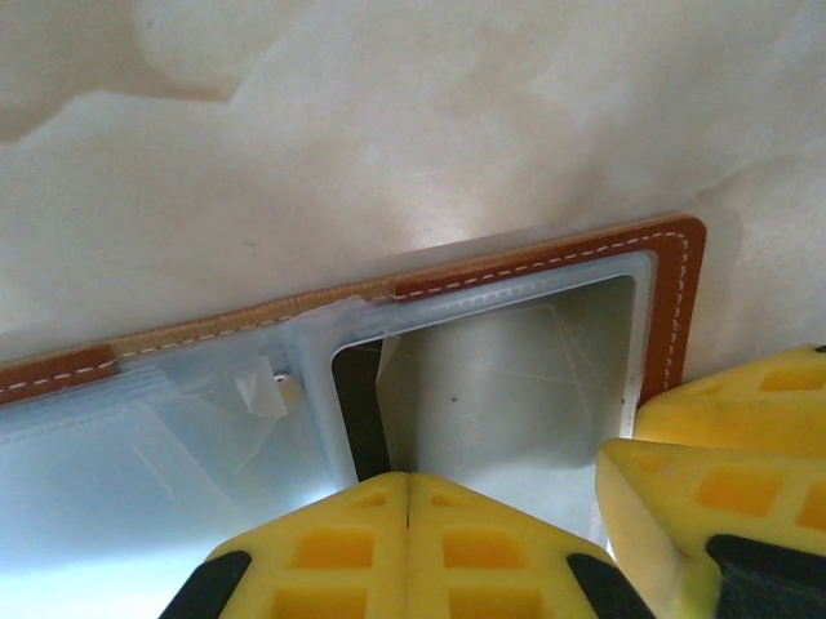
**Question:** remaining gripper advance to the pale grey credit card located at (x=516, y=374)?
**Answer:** About 0.011 m

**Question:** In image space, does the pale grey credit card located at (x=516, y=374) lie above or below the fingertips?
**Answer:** Above

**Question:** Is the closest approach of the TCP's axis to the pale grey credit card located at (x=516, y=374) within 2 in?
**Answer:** Yes

